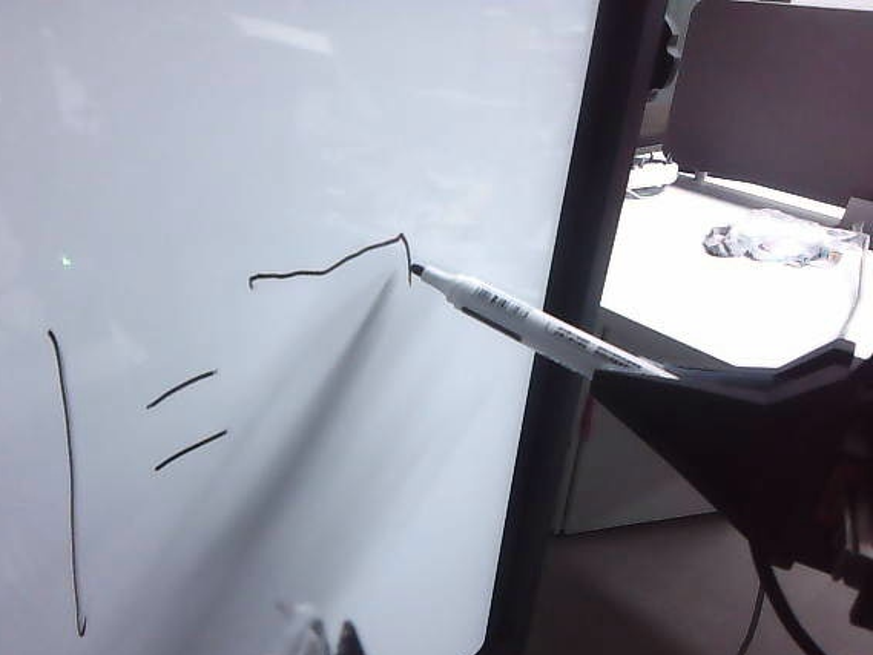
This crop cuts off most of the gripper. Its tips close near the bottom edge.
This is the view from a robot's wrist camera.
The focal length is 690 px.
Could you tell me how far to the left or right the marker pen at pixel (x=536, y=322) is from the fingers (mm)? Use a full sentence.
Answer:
The left/right displacement of the marker pen at pixel (x=536, y=322) relative to the tool tip is 63 mm to the right.
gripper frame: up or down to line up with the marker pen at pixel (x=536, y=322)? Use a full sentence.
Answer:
In gripper coordinates, the vertical direction toward the marker pen at pixel (x=536, y=322) is down.
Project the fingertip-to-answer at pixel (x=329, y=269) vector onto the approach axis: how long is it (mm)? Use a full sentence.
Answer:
Along the gripper's pointing direction, the answer at pixel (x=329, y=269) lies ahead of the fingertips by 198 mm.
